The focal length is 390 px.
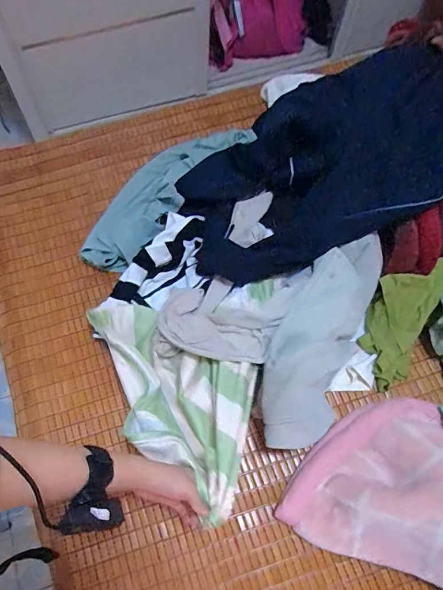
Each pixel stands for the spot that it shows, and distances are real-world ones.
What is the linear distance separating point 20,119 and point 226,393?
183.3 centimetres

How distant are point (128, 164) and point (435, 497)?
0.992 metres

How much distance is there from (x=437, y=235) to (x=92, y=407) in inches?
28.62

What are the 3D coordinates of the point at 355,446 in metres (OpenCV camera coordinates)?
(0.243, 0.282, 0.710)

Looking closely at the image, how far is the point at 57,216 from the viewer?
972 mm

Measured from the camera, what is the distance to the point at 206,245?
2.841 ft

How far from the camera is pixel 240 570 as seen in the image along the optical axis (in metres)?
0.628

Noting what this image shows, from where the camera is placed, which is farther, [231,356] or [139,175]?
[139,175]

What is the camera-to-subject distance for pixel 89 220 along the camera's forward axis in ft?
3.167

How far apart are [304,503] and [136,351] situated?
1.364ft

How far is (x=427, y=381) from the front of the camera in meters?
0.824

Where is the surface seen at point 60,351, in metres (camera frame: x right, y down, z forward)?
(-0.344, 0.122, 0.797)

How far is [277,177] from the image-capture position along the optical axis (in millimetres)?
940

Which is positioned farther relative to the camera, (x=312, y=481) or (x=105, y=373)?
(x=105, y=373)

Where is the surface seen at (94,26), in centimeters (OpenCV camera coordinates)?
(-45.3, -91.0, 151.3)

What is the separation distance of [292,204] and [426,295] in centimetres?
32.3

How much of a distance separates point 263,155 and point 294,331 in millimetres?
472

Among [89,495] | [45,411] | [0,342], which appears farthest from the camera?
[0,342]

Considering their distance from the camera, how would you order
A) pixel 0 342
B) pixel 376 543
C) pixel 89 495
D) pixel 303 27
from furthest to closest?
pixel 303 27
pixel 0 342
pixel 376 543
pixel 89 495

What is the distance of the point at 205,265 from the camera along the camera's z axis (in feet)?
2.733

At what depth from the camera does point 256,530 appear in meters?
0.667

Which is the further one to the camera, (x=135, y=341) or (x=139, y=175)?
(x=139, y=175)

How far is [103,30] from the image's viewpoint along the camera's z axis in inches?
59.96
